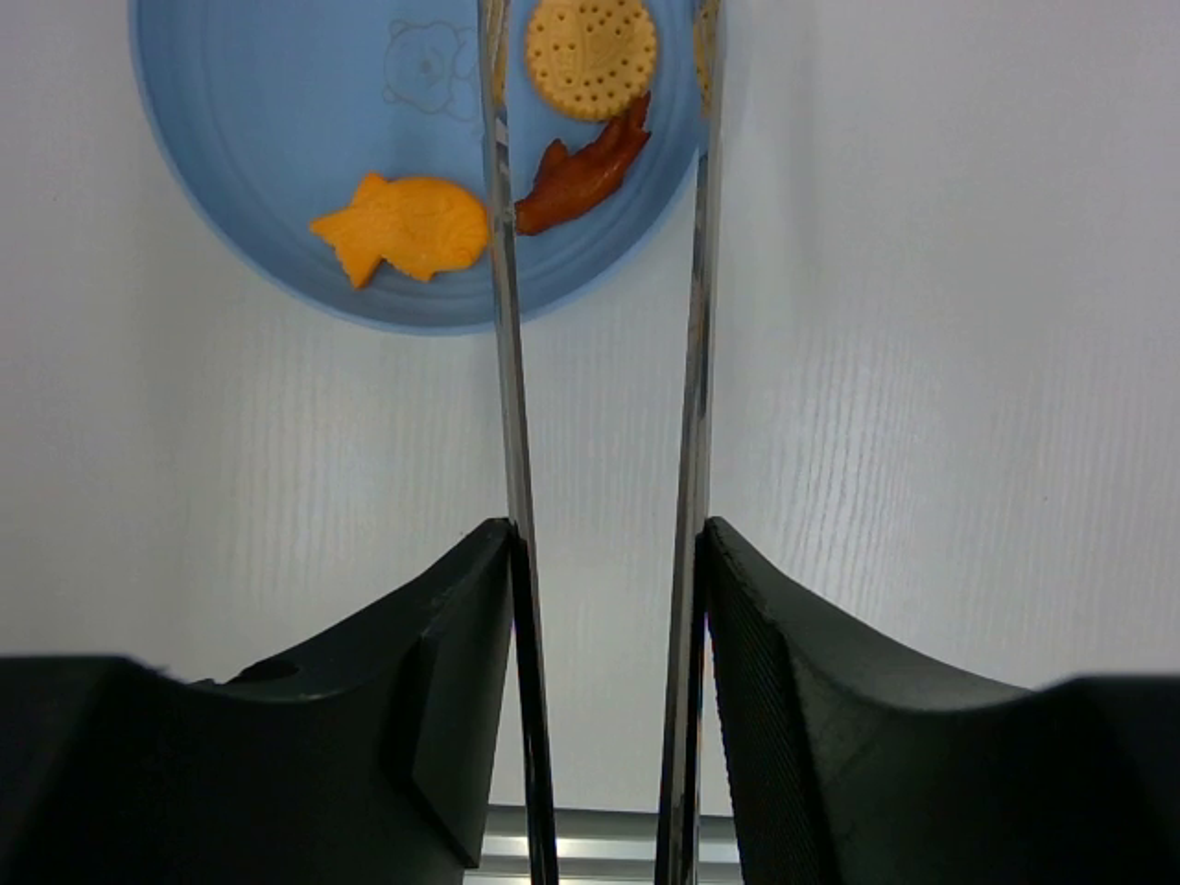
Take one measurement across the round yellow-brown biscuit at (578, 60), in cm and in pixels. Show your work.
Physical span ≈ 4.6 cm
Edges: (526, 60), (655, 60)
Span in pixels = 655 − 526 = 129 px
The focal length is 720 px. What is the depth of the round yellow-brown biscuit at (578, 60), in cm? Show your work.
Distance = focal length × physical span ÷ span in pixels = 720 × 4.6 ÷ 129 = 25.7 cm
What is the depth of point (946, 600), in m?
0.297
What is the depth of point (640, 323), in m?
0.280
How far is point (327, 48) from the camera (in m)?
0.260
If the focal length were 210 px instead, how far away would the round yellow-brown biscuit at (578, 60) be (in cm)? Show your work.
Distance = focal length × physical span ÷ span in pixels = 210 × 4.6 ÷ 129 = 7.5 cm
